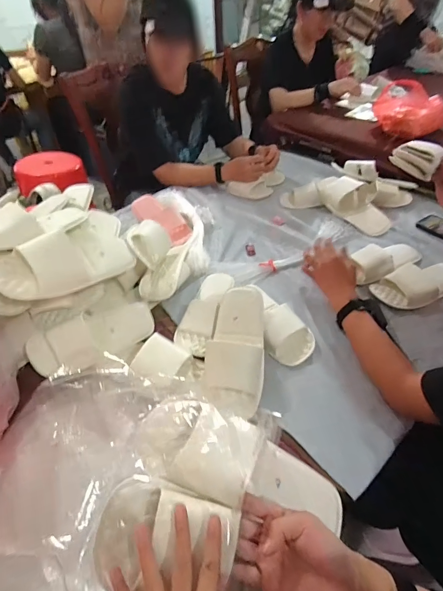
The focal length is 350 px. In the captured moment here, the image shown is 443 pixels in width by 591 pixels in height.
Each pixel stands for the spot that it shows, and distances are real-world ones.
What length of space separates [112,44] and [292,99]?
76.0 cm

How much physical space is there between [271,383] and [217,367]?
0.124 metres

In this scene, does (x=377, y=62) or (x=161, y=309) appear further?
(x=377, y=62)

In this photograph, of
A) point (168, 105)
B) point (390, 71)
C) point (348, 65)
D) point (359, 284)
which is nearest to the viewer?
point (359, 284)

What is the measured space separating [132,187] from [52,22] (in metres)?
1.195

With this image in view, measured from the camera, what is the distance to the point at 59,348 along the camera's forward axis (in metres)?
0.637

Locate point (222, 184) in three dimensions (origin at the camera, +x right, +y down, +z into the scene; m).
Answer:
(0.002, -0.358, 1.119)

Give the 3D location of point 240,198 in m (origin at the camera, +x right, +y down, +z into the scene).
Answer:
(0.059, -0.302, 1.079)

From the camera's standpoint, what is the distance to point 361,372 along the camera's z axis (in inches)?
25.89

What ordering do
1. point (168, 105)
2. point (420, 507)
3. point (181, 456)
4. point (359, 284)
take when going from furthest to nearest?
point (168, 105)
point (359, 284)
point (420, 507)
point (181, 456)

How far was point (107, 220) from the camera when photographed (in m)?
0.836

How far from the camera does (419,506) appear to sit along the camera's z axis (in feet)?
1.902

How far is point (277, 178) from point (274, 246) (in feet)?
1.056

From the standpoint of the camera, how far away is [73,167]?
1305mm

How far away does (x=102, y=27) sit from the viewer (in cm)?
135.2

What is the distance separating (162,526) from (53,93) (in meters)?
2.682

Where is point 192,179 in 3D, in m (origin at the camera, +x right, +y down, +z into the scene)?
(-0.095, -0.377, 1.121)

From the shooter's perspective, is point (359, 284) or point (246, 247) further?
point (246, 247)

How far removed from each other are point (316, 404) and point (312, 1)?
145.7 centimetres

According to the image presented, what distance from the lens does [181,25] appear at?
99.6 centimetres

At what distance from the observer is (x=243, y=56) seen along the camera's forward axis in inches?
63.54

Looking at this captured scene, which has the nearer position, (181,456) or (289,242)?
(181,456)

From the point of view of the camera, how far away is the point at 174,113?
117.3 cm
